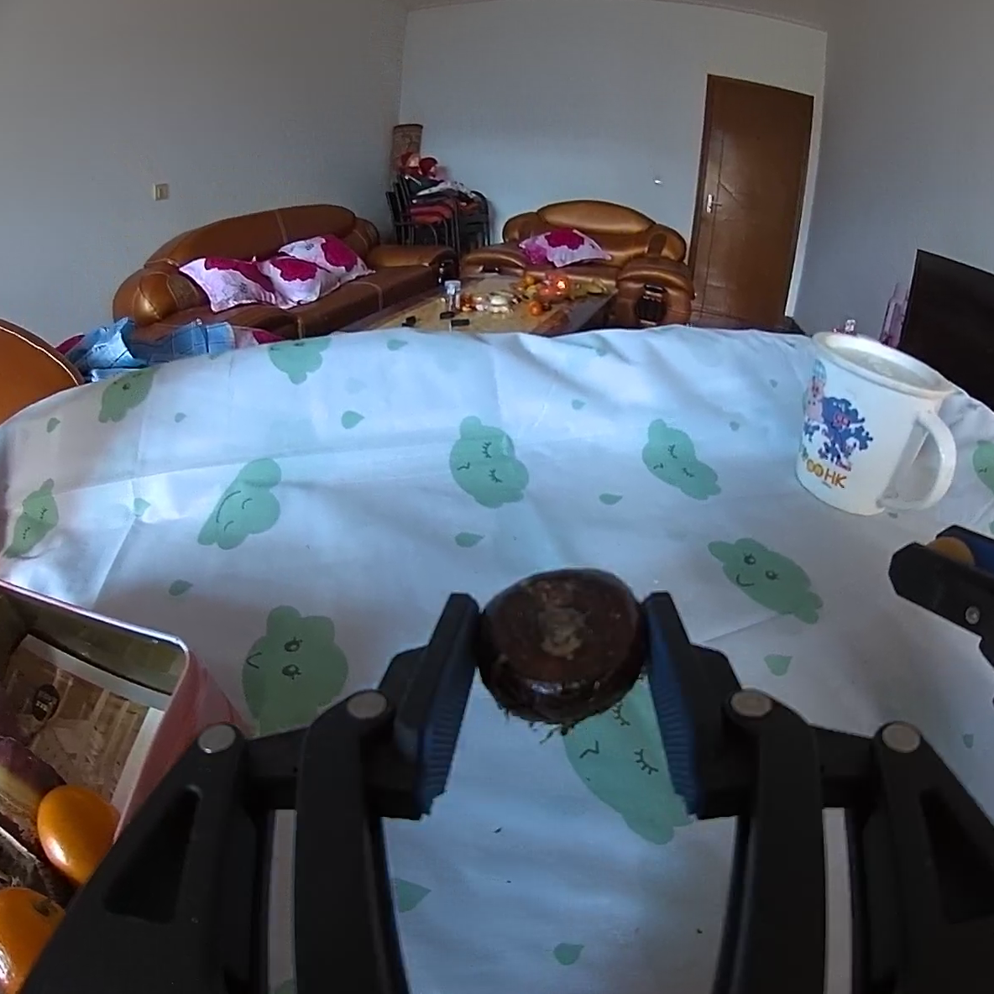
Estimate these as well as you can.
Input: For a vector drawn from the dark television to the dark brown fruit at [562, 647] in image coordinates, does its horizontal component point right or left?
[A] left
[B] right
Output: [A]
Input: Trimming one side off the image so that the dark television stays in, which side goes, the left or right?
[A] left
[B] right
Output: [A]
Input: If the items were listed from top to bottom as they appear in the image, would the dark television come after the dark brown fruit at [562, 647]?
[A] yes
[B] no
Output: [B]
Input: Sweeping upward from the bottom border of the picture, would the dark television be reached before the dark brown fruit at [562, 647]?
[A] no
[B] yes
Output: [A]
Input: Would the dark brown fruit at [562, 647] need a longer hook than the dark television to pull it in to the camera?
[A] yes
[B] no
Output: [B]
